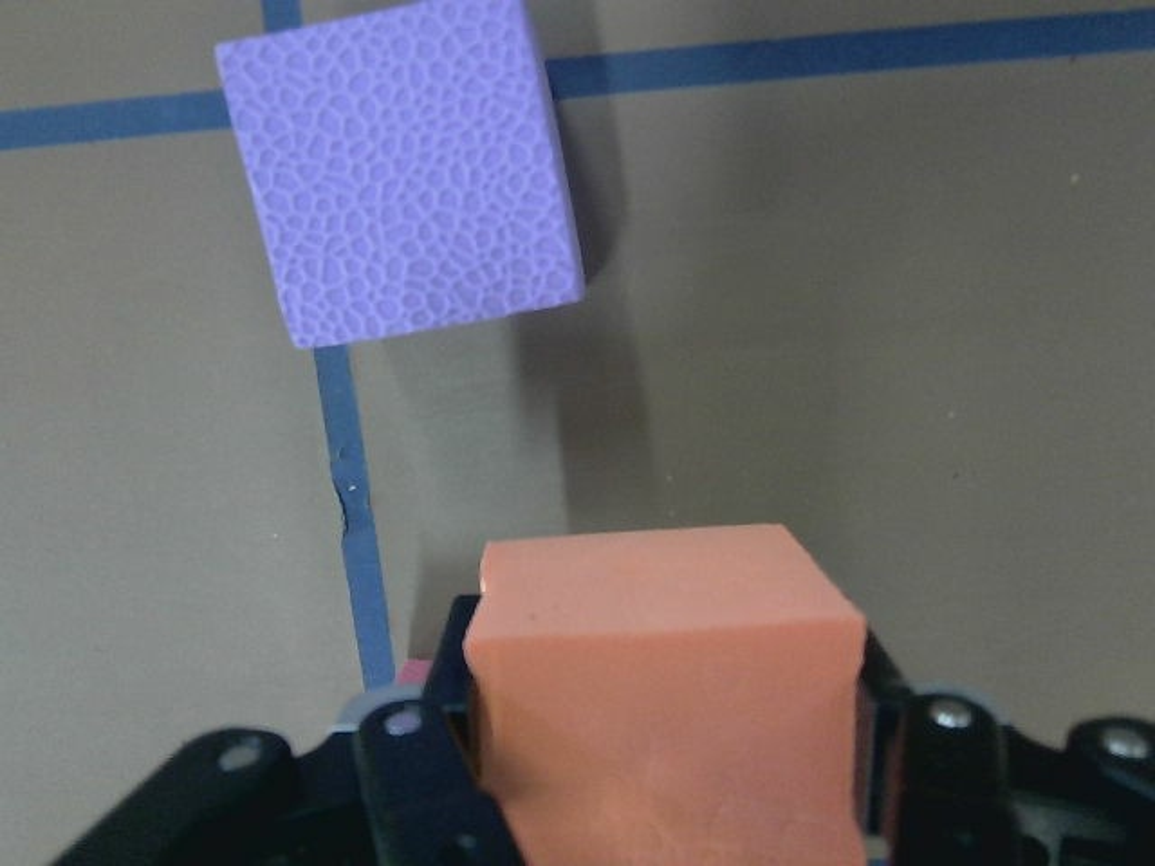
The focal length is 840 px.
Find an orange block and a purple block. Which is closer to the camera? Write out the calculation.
Orange block: at (668, 675), depth ≈ 12.7 cm
Purple block: at (394, 127), depth ≈ 16.0 cm
Comparison: 12.7 < 16.0
Closer: orange block
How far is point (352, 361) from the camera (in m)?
0.23
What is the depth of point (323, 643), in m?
0.26
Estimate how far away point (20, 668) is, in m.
0.26
